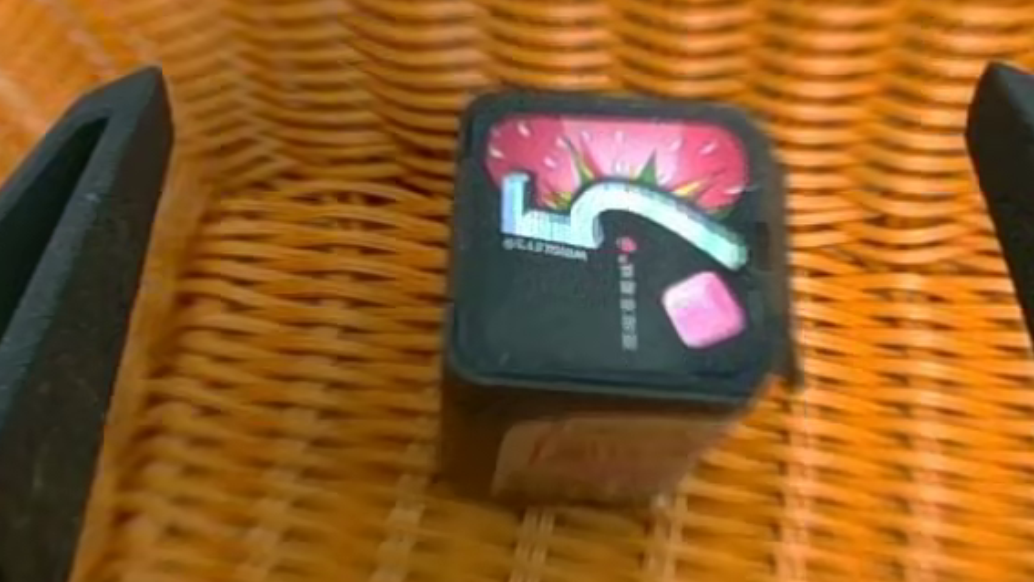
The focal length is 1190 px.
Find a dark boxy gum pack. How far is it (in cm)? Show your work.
Pixel: (620, 327)
Opposite edges: (448, 293), (789, 312)
Apparent span = sqrt((789 - 448)^2 + (312 - 293)^2) = 342 px
Real span: about 4.4 cm
Depth = focal length * real span / apparent span = 1190 * 4.4 / 342 = 15.3 cm
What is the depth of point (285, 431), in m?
0.23
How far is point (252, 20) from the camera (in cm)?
22.9
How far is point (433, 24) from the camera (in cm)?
22.3
